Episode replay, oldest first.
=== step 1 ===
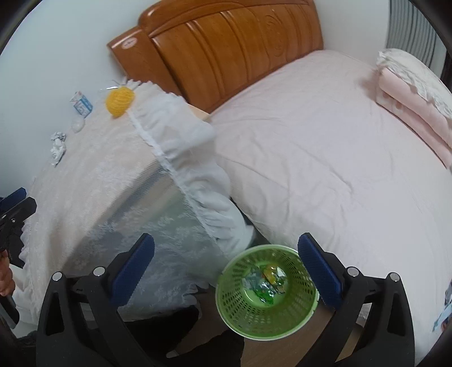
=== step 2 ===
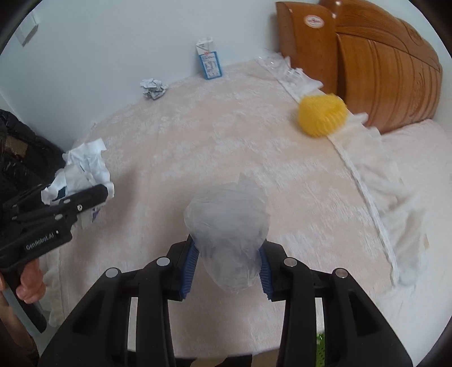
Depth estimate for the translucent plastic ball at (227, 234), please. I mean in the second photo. 3.8 inches
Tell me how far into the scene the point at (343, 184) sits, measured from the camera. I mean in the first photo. 18.3 inches
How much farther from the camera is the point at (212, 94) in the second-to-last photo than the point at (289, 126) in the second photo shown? 16.6 inches
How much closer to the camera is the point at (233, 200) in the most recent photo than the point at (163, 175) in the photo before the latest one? 5.9 inches
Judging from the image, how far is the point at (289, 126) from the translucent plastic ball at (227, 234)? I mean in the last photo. 8.9 inches
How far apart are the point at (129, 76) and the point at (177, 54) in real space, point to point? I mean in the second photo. 5.8 inches
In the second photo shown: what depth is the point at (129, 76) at 14.1 inches
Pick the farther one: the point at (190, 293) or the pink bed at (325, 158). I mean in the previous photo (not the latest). The point at (190, 293)
